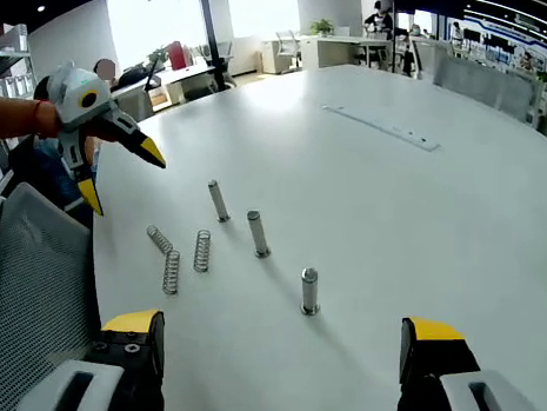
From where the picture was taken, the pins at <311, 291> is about 0.6 feet away.
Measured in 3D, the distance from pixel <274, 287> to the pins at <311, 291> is 0.2 feet.
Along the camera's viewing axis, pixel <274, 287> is 0.8 feet out.
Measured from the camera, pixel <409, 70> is 11.1 feet away.
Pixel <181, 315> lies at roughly 0.7 feet from the camera.
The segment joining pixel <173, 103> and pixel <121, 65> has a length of 4.3 feet.
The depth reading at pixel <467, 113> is 1.8 feet.
